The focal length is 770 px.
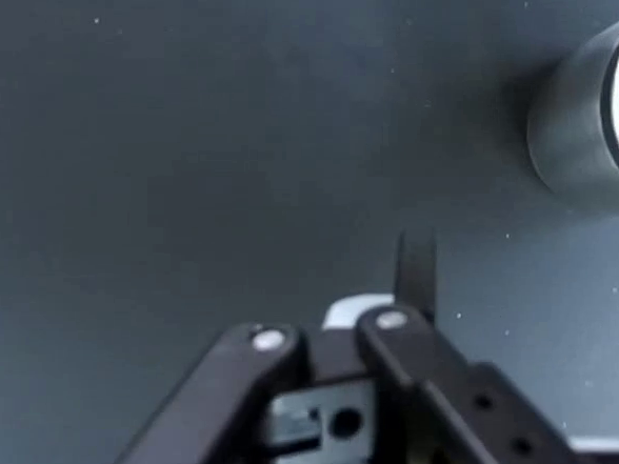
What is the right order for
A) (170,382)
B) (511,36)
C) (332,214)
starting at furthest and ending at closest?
(170,382) → (332,214) → (511,36)

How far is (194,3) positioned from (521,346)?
28.8 cm

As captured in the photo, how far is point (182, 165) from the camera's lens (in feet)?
1.610

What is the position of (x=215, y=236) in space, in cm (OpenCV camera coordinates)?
(-5.6, 0.2, 49.1)

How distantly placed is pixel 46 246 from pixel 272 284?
142mm

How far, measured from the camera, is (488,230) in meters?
0.456

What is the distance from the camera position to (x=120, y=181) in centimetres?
50.0

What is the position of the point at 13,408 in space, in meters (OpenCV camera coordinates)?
(-0.181, 0.110, 0.528)

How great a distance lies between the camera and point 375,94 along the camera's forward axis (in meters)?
0.462

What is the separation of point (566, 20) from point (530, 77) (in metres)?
0.040

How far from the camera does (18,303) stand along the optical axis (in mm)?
521

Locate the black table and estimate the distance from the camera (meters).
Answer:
(181, 123), 0.488 meters

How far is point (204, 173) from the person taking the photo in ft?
1.603

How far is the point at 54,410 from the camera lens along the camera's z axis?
1.717 ft

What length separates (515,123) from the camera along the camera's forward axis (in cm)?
44.7

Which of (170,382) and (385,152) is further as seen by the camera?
(170,382)

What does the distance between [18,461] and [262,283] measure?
0.633 ft
